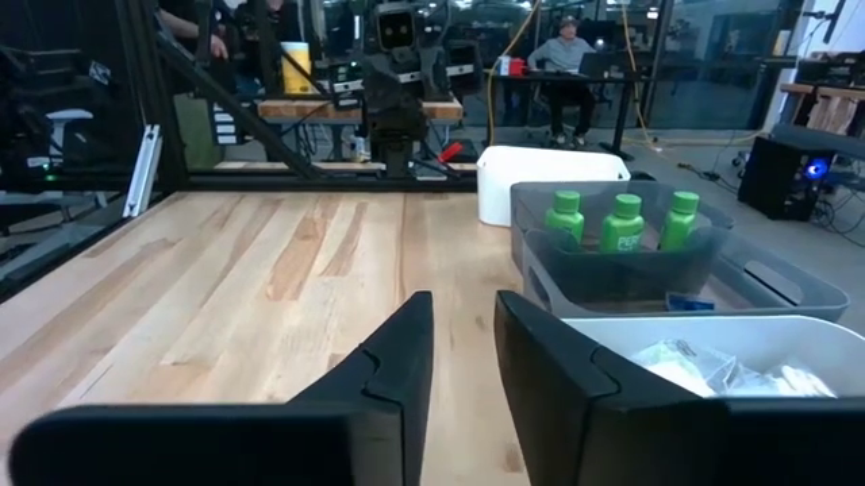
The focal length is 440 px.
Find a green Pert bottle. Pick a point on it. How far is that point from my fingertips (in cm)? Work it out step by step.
Where the fingertips would meet: pixel (473, 315), depth ≈ 10.9 cm
Green Pert bottle: pixel (565, 220), depth ≈ 41.6 cm
Forward = object depth - fingertip depth = 41.6 - 10.9 = 30.7 cm
Right of the fingertips ≈ 11.7 cm
Down from the fingertips ≈ -3.7 cm
Distance = √(forward² + right² + down²) = √(30.7² + 11.7² + (-3.7)²) = 33.1 cm
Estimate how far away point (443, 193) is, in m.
0.729
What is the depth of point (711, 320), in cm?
26.7
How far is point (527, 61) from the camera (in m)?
3.603
